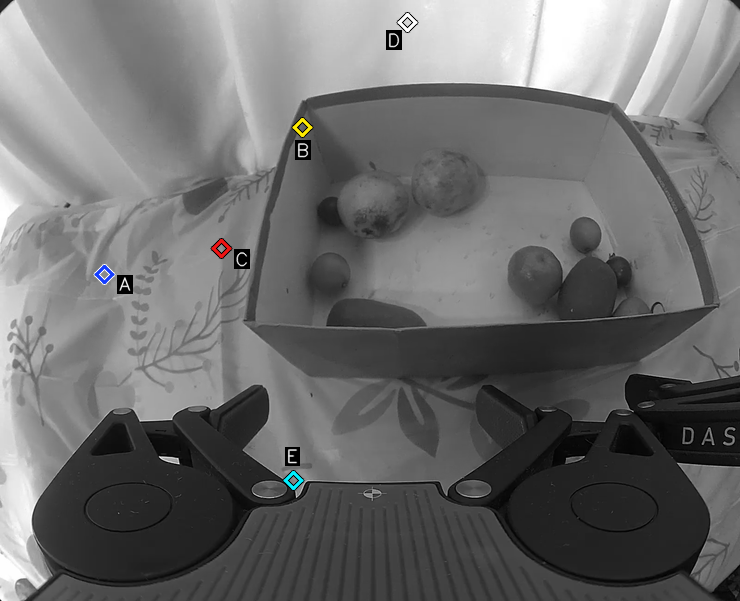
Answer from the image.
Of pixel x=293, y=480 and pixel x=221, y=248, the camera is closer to pixel x=293, y=480.
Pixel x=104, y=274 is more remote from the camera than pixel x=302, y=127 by 2.5 in.
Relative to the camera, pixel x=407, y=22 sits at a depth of 9.5 in.
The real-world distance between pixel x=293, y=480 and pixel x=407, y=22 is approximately 15.8 in.
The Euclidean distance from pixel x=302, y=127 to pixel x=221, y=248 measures 5.9 in.
